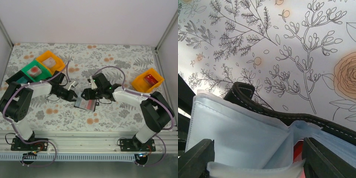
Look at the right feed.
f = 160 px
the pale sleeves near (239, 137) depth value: 98 mm
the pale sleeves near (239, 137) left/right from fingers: left 12 mm
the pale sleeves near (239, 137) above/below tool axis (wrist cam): up 3 mm
